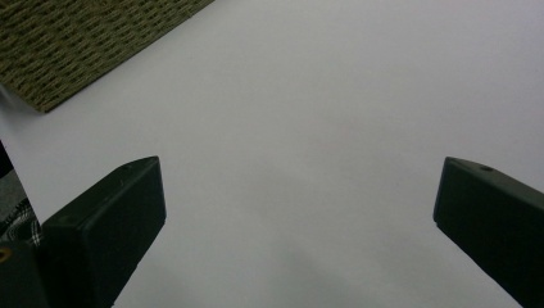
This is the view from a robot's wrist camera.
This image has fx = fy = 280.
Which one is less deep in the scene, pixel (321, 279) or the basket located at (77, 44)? Pixel (321, 279).
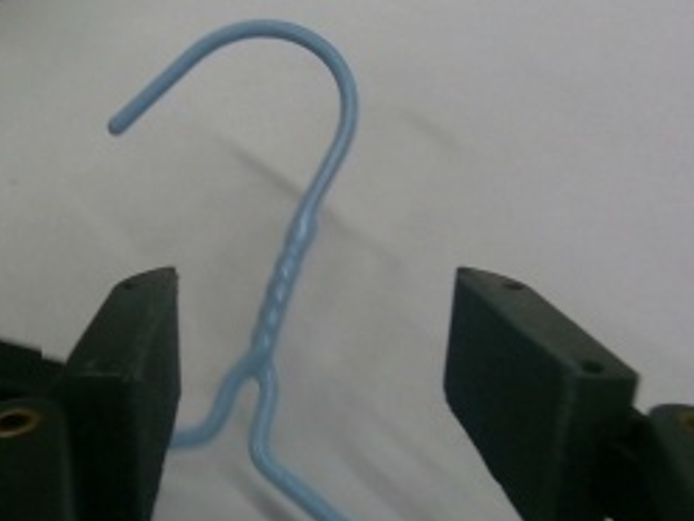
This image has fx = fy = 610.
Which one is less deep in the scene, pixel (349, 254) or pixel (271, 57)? Pixel (349, 254).
